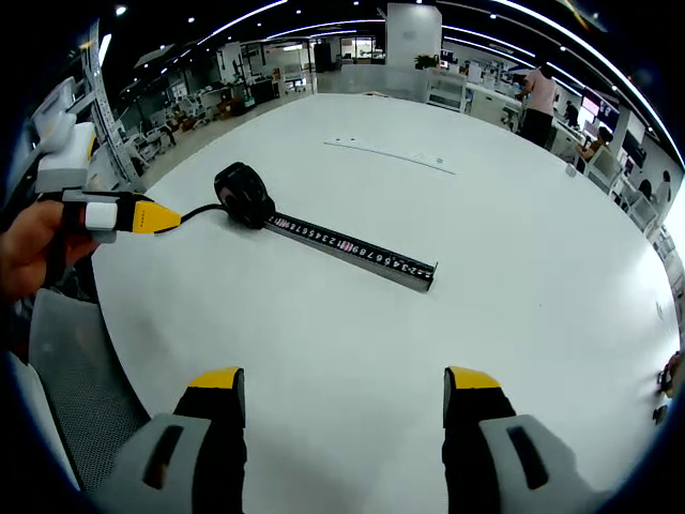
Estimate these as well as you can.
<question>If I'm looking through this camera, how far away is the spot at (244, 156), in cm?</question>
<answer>45.7 centimeters</answer>
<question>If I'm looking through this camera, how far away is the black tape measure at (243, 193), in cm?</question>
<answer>25.6 centimeters</answer>
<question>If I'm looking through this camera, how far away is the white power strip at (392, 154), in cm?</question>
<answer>41.8 centimeters</answer>
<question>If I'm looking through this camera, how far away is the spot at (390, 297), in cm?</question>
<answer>23.0 centimeters</answer>
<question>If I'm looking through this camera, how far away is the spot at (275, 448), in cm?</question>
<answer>14.1 centimeters</answer>
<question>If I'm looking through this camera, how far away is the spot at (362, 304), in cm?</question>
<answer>22.5 centimeters</answer>
